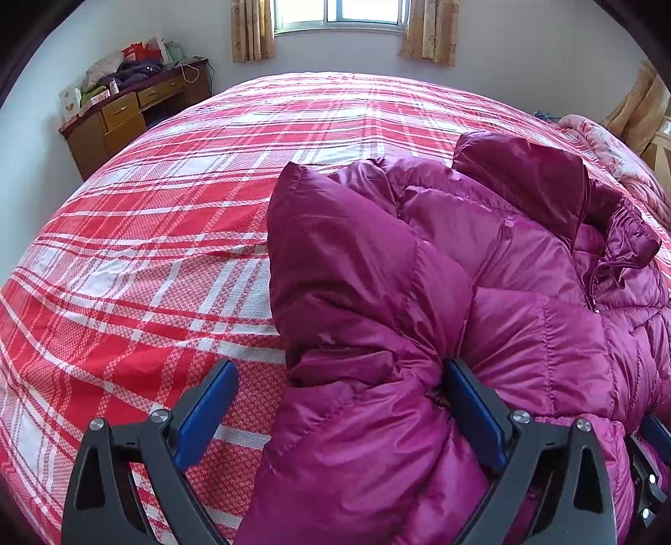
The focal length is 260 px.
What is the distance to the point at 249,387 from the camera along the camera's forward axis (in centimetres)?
11.2

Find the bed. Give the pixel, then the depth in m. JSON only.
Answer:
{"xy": [167, 234], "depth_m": 0.179}

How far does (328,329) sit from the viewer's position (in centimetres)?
9.7

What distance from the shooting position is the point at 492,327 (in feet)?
0.34

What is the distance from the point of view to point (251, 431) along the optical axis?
99 millimetres

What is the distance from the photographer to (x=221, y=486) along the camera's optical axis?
80mm

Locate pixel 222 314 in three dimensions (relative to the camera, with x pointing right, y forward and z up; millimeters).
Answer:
(-67, 136, -14)

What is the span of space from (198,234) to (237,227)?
33mm

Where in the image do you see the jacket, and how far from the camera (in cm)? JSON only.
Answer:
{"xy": [419, 293], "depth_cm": 10.2}

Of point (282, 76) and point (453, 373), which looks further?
point (282, 76)

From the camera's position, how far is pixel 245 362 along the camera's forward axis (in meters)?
0.12

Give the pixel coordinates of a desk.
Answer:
(125,112)

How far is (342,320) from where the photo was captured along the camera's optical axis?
0.10m

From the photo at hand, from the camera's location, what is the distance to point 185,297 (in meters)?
0.14

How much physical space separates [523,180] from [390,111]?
316 millimetres

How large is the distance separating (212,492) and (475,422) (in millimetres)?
113

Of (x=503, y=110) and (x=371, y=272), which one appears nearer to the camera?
(x=371, y=272)

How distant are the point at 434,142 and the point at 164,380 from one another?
1.200 ft

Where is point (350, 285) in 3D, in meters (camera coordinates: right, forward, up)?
(0.004, 0.096, 0.001)

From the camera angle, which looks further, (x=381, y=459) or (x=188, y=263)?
(x=188, y=263)
